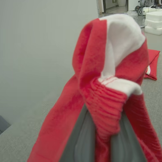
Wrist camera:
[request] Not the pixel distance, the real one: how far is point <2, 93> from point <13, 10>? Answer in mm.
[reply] ~370 mm
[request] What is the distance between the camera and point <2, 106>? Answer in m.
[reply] ~0.566 m
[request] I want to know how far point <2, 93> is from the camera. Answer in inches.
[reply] ~21.7 in
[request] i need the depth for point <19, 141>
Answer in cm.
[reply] ~25.2 cm
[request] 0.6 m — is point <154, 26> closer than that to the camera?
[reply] no
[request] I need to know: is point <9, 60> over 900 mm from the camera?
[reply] no
